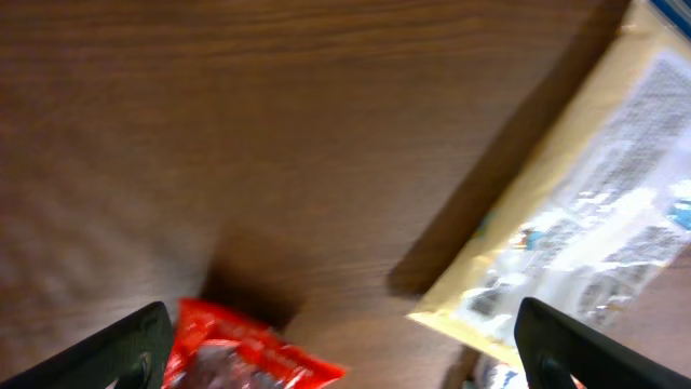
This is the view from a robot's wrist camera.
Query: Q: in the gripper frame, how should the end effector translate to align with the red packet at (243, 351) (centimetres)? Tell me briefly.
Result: Translate 6.0 centimetres left and 10.2 centimetres down.
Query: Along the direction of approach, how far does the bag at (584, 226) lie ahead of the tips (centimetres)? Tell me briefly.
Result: 10.3 centimetres ahead.
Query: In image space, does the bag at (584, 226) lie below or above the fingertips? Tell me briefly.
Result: The bag at (584, 226) appears above the fingertips in the image.
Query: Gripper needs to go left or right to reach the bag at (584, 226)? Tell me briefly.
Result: Right, judging by the image.
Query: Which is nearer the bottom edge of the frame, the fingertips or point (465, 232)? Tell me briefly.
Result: The fingertips are nearer the bottom of the frame than point (465, 232).
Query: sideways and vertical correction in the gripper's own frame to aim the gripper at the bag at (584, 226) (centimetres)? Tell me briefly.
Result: Shift 13.9 centimetres right and 3.3 centimetres down.
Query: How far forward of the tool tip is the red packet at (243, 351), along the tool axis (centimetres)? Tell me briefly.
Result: Estimated 7.4 centimetres.
